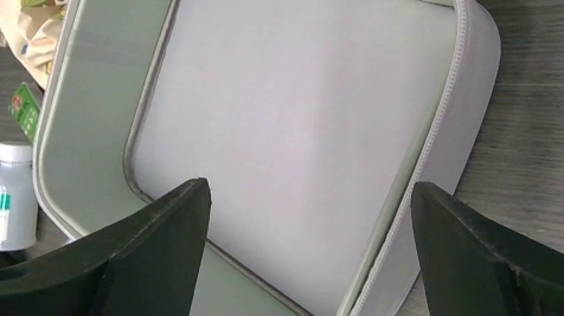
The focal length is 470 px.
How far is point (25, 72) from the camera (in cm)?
48.4
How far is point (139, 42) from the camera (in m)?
0.349
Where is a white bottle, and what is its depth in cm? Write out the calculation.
Pixel: (10, 215)
Edges: (7, 250), (15, 142)
Size in pixels = sqrt((15 - 7)**2 + (250 - 142)**2) = 108 px
Physical size ~ 10.1 cm
Distance = focal length * physical size / size in pixels = 470 * 10.1 / 108 = 44.0 cm
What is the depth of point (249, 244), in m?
0.319
